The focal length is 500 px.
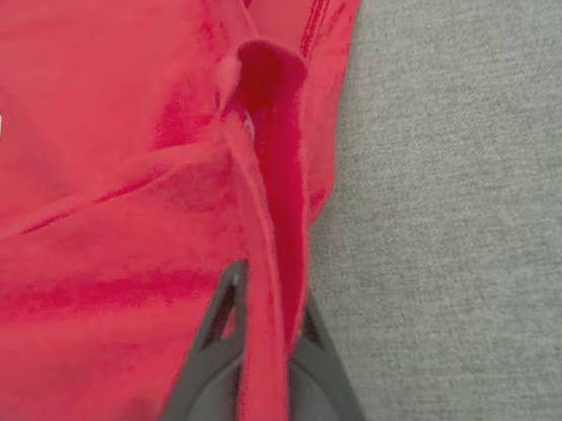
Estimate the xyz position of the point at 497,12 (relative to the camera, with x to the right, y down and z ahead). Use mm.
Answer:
(69, -63, 167)

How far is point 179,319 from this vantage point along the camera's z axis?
0.13 meters

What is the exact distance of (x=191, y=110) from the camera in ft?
0.54

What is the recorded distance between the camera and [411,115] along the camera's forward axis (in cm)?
15.3

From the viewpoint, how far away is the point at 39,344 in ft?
0.44

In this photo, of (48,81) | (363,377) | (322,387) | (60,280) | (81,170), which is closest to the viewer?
(322,387)

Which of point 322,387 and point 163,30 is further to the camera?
point 163,30

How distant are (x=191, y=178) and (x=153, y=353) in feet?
0.16

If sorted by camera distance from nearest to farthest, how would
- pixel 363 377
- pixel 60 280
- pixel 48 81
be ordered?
pixel 363 377 → pixel 60 280 → pixel 48 81

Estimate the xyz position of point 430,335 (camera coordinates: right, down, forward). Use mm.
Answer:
(36, 30, 121)

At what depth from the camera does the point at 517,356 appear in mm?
115

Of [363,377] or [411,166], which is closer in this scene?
[363,377]

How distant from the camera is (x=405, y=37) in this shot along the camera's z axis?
0.560ft

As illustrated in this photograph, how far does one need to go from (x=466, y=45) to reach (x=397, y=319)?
0.09 meters

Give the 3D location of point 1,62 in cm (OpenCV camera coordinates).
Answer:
(-11.7, -6.2, 20.3)

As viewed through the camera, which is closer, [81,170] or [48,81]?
[81,170]

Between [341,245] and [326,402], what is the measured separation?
7.0cm

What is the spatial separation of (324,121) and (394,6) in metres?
0.06

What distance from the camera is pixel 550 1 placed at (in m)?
0.17

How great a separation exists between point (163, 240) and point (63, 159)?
0.06 metres

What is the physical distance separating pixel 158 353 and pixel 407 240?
0.234 feet

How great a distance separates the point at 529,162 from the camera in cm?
13.6

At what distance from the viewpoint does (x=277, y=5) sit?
0.18m
